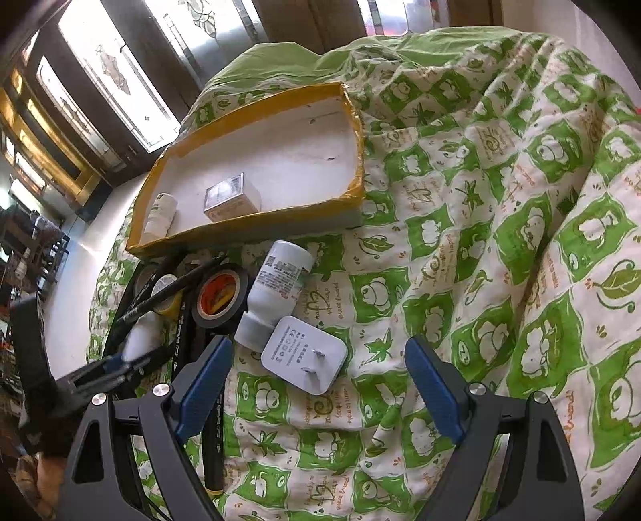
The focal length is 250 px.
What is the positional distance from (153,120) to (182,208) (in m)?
1.620

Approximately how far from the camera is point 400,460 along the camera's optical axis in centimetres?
11.0

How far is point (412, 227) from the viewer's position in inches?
7.02

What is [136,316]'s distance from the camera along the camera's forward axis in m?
0.188

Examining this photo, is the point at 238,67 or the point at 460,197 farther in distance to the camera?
the point at 238,67

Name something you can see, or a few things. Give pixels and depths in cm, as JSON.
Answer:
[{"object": "green-and-white quilt", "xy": [460, 249], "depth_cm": 14.6}]

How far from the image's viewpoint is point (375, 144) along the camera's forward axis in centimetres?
22.1

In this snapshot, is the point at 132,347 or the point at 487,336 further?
the point at 132,347

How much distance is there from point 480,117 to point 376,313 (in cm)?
18.7

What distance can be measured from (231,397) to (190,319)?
3.04 inches

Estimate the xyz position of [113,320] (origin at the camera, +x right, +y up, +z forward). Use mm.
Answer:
(-249, -61, 214)

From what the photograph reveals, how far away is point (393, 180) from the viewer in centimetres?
20.0

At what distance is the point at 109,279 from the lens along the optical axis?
0.258 meters

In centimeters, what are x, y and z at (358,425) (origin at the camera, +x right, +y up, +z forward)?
(2.5, -9.8, 13.1)

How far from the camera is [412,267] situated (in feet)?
0.538

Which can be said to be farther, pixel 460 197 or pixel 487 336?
pixel 460 197

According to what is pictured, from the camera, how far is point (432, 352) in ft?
0.290

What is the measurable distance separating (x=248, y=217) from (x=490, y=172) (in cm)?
19.3
